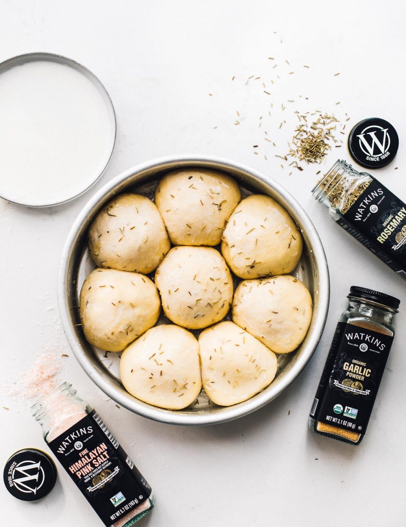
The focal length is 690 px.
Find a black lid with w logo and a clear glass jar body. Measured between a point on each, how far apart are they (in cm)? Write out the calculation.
Black lid with w logo: at (29, 474), depth ≈ 62.9 cm
Clear glass jar body: at (362, 320), depth ≈ 59.0 cm
Offset in the image plane ≈ 32.6 cm
Depth offset = 62.9 − 59.0 = 3.9 cm
Straight-line distance = √(offset in the image plane² + depth offset²) = √(32.6² + 3.9²) = 32.8 cm
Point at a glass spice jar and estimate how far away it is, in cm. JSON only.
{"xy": [354, 366], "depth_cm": 58.5}
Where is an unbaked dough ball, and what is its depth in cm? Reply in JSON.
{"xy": [233, 364], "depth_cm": 57.8}
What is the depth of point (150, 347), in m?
0.583
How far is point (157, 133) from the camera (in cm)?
63.2
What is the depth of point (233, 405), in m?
0.589
